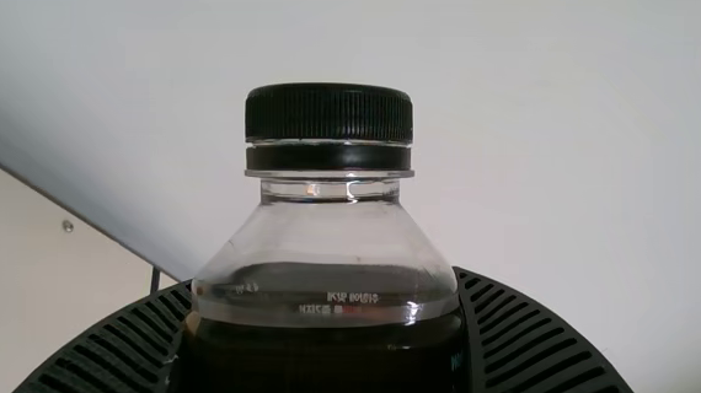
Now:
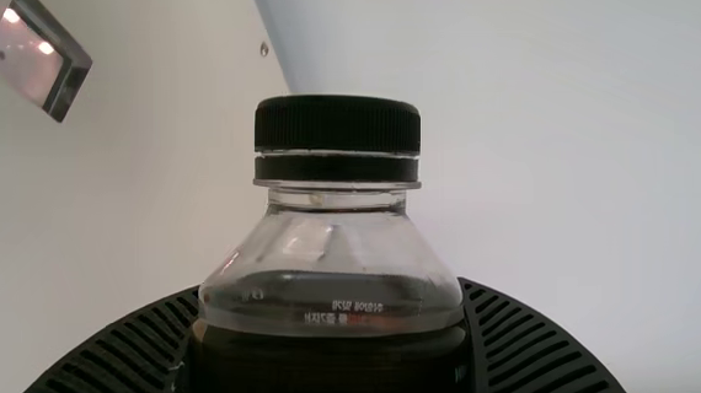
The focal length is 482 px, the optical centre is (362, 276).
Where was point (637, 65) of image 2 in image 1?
hidden
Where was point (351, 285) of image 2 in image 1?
moved
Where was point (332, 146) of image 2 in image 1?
moved
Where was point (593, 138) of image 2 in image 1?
[407, 188]
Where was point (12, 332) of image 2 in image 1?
out of view
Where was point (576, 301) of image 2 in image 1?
hidden
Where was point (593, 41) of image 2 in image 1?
hidden
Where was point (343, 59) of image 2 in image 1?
[161, 209]
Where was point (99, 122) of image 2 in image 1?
out of view
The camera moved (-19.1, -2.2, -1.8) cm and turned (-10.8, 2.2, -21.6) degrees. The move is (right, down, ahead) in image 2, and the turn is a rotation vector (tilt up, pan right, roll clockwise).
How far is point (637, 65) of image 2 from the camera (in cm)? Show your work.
Match in image 1: hidden, so can't triangulate
Depth by eye ≈ 49.7 cm
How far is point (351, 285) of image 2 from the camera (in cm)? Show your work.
Match in image 1: it moved, so can't triangulate
Depth by eye ≈ 9.3 cm
